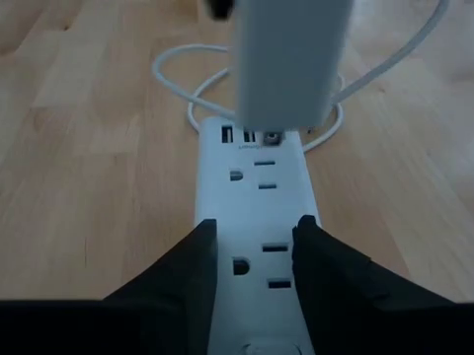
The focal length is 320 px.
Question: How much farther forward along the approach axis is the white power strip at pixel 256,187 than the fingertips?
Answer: Something like 15 mm.

